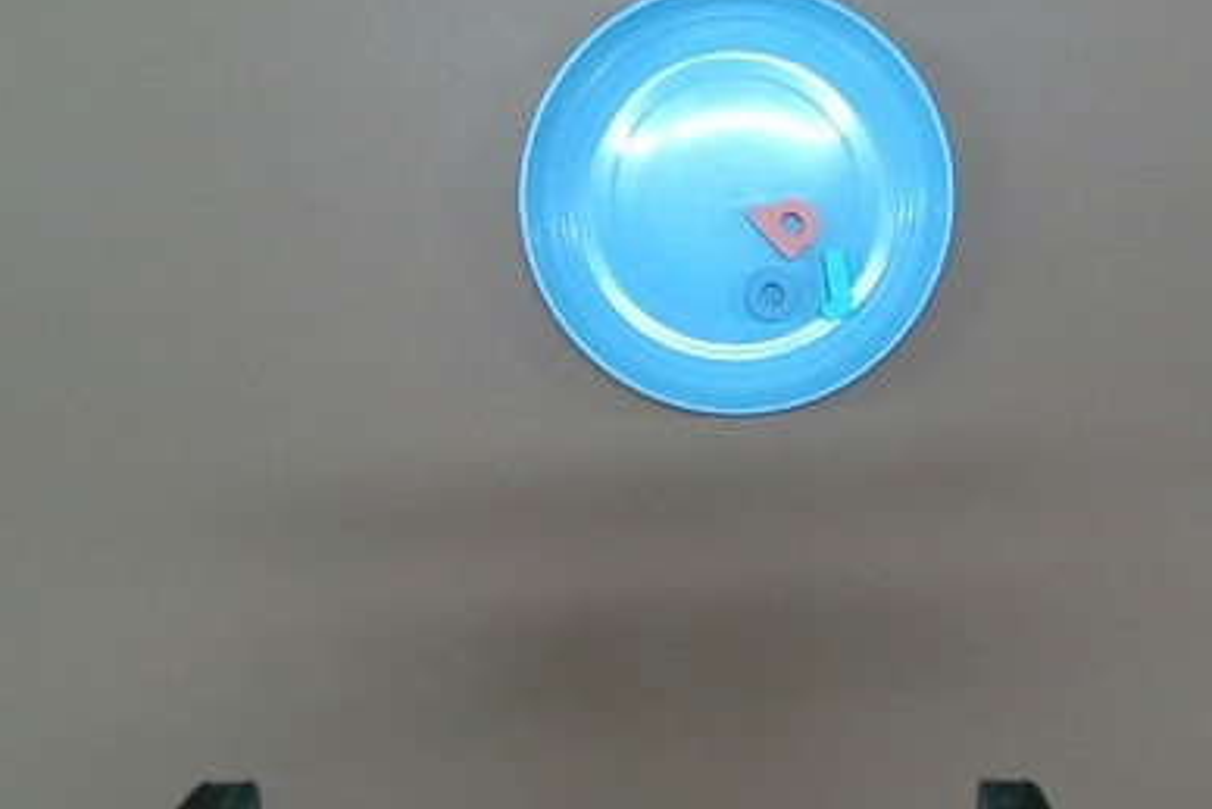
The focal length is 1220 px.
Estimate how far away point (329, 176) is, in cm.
57.1
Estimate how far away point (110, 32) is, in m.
0.563
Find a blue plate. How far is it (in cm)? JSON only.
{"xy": [735, 195], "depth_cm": 57.0}
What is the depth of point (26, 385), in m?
0.580
